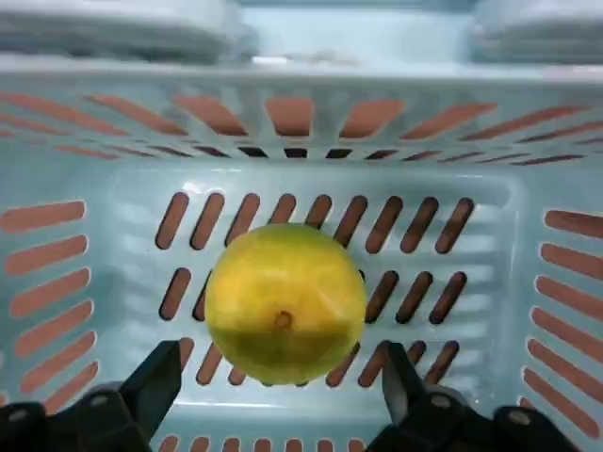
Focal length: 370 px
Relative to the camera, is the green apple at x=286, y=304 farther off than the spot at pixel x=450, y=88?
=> Yes.
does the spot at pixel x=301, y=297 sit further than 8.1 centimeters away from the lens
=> Yes.
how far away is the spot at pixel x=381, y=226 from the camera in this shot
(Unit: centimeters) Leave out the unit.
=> 22.7
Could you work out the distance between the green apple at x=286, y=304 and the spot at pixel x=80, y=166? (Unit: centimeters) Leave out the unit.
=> 12.7
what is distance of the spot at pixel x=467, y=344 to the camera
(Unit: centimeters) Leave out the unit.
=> 24.0
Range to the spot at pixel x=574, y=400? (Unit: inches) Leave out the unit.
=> 7.3
